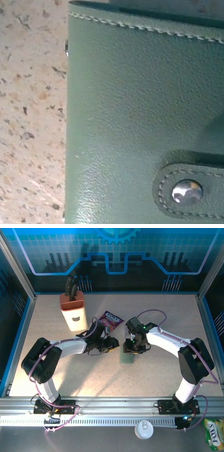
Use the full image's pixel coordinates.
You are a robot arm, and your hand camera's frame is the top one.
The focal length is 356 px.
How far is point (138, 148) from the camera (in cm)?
12.0
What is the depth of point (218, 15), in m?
0.119
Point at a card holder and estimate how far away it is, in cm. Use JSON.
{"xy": [168, 131], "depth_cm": 11.6}
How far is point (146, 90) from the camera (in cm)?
11.2
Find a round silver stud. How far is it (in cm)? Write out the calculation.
Position in the image: (186, 192)
Edge pixels: (171, 192), (202, 192)
Size in the image = 202 - 171 = 31 px
Actual size ≈ 1.0 cm
Distance from the camera = focal length · actual size / size in the image = 356 · 1.0 / 31 = 11.5 cm
